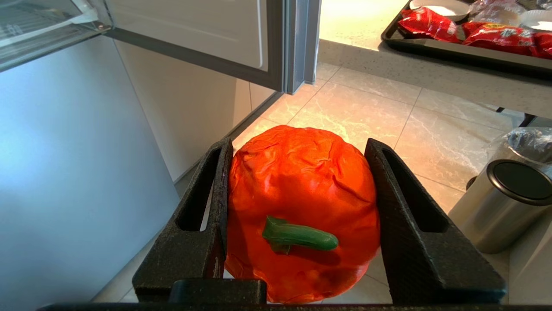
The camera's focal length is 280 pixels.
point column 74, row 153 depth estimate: 29.0 inches
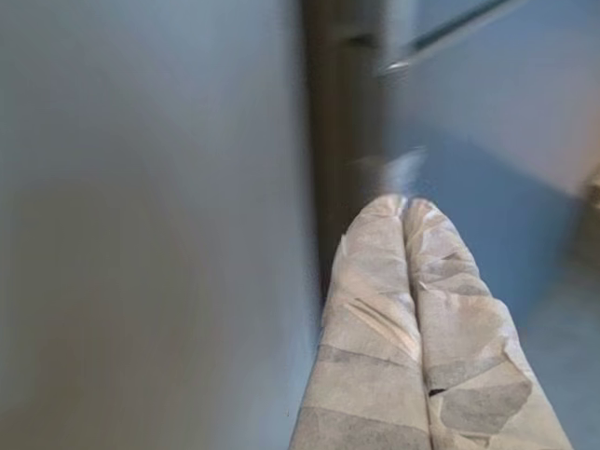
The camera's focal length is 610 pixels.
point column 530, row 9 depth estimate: 25.8 inches
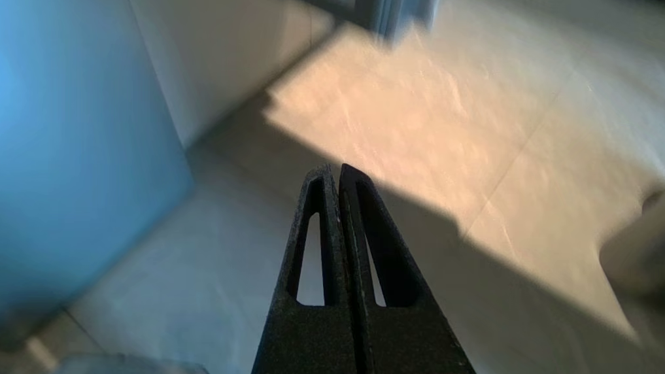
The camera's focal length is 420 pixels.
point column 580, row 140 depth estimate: 57.9 inches
